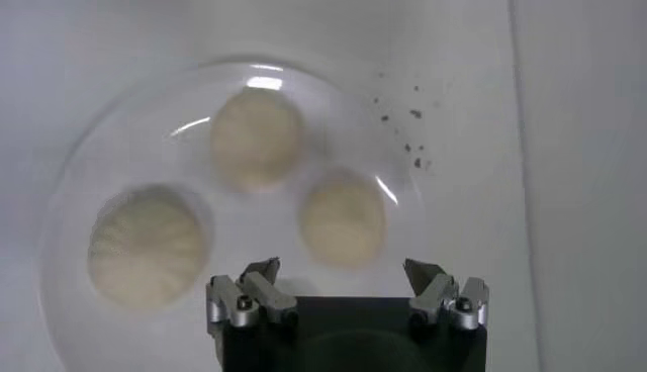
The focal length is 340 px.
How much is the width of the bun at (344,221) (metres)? 0.087 m
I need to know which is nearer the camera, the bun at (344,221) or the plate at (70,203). The plate
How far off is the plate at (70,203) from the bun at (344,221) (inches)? 8.7 in
